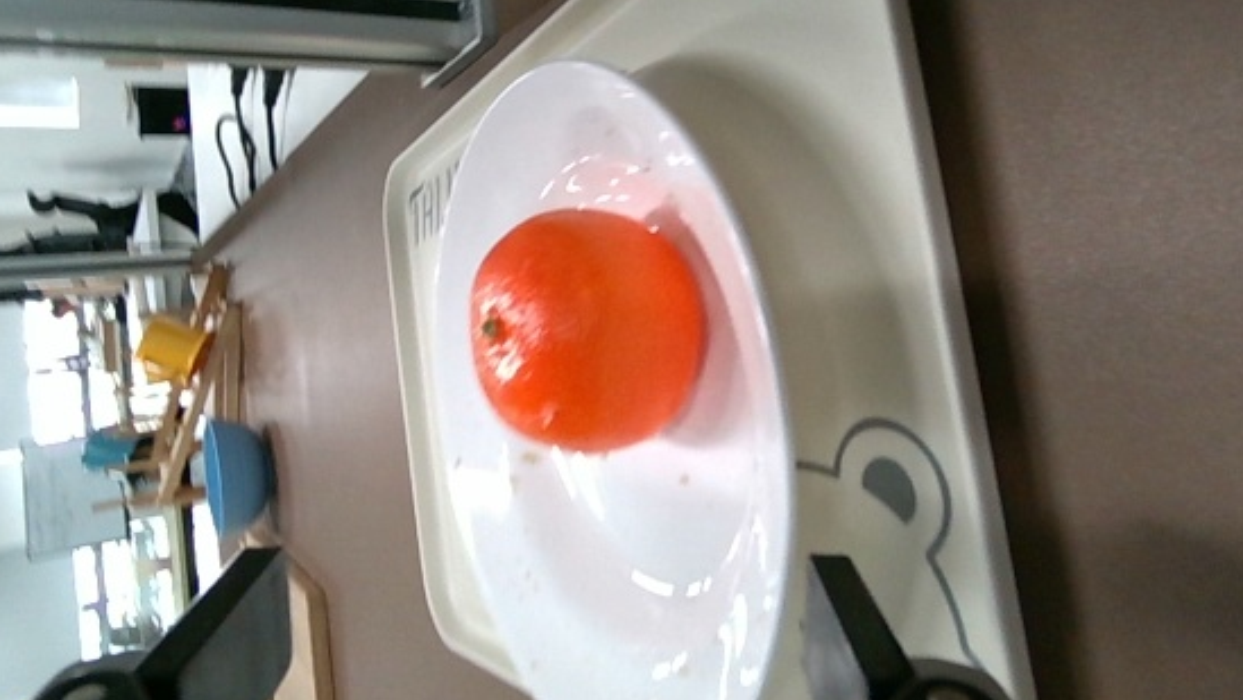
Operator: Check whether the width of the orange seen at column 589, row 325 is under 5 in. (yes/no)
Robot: yes
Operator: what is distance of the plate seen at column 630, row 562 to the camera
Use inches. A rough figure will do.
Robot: 12
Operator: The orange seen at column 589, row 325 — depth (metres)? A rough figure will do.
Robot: 0.25
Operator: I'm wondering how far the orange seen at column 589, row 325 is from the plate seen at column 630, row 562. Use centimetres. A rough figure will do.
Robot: 11
